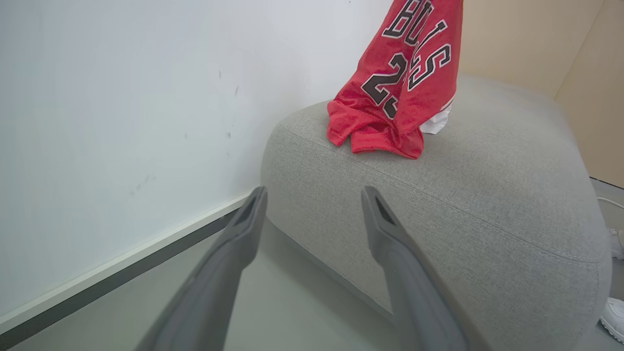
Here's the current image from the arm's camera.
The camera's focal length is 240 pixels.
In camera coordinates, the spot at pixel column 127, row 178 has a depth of 411 millimetres.
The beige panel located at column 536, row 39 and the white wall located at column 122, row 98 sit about 1219 millimetres from each other.
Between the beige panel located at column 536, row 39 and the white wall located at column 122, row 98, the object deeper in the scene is the beige panel.
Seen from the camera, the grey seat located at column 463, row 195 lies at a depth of 279 millimetres.
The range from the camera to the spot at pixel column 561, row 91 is 753 millimetres.
